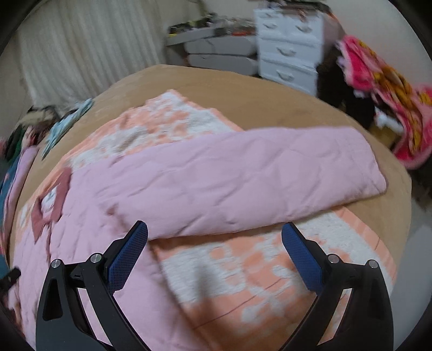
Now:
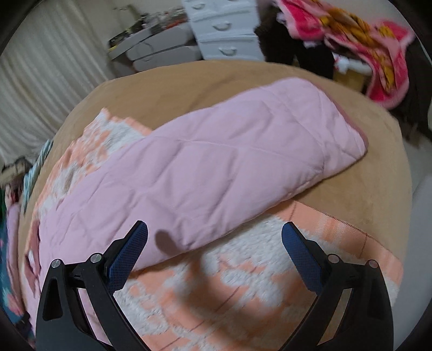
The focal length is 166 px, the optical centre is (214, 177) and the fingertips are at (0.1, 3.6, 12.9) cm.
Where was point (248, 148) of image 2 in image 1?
[327, 166]
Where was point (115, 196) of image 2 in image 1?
[226, 169]
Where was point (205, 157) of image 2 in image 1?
[301, 163]
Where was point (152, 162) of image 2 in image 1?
[259, 154]
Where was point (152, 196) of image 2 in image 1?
[265, 178]
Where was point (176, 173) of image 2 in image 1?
[282, 167]
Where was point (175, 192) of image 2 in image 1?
[283, 179]
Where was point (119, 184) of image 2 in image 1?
[228, 161]
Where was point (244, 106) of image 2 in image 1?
[324, 138]
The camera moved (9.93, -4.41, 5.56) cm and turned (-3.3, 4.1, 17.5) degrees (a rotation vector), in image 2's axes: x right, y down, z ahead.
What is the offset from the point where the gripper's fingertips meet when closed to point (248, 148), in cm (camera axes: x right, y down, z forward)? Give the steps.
Match in image 1: (327, 166)
Lens distortion: too large to triangulate
Depth by eye ≈ 14.2 cm
Right of the camera = (x − centre x) × depth ÷ focal length = (248 − 214) × 14.2 ÷ 166 = 2.9 cm
Down from the camera = (y − centre y) × depth ÷ focal length = (148 − 177) × 14.2 ÷ 166 = -2.5 cm
Offset = (right, down, depth) − fingertips = (2.9, -2.5, 14.2) − (0.1, 3.6, 12.9) = (2.8, -6.1, 1.3) cm
Between the fingers? no
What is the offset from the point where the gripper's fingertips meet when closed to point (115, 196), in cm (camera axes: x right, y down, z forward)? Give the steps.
Match in image 1: (226, 169)
Lens distortion: too large to triangulate
Depth by eye ≈ 15.3 cm
Right of the camera ≈ -10.5 cm
Down from the camera ≈ 2.1 cm
Offset = (right, down, depth) − fingertips = (-10.5, 2.1, 15.3) − (0.1, 3.6, 12.9) = (-10.6, -1.5, 2.4) cm
Between the fingers? no
